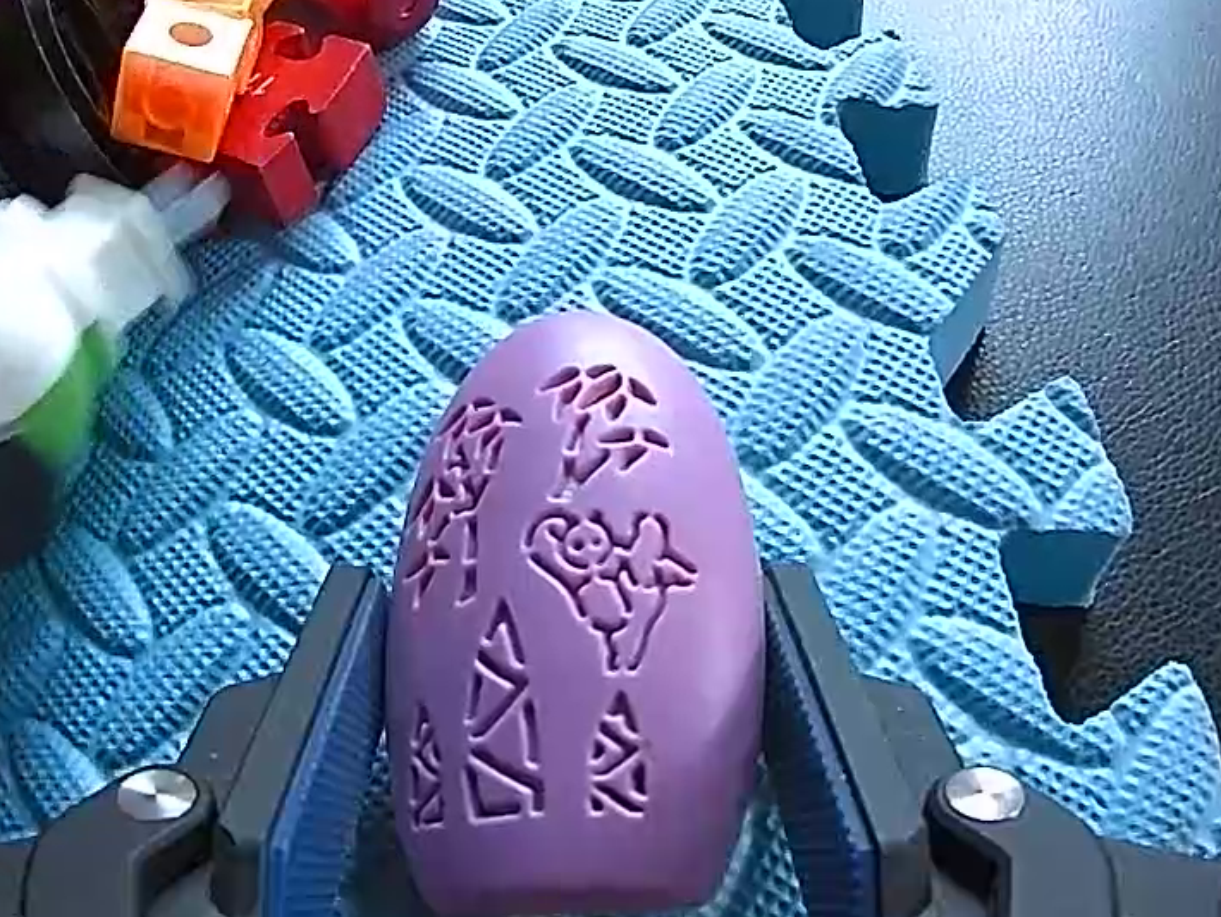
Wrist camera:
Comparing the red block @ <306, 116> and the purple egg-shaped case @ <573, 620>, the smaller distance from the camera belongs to the purple egg-shaped case.
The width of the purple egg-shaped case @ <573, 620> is 39 millimetres.
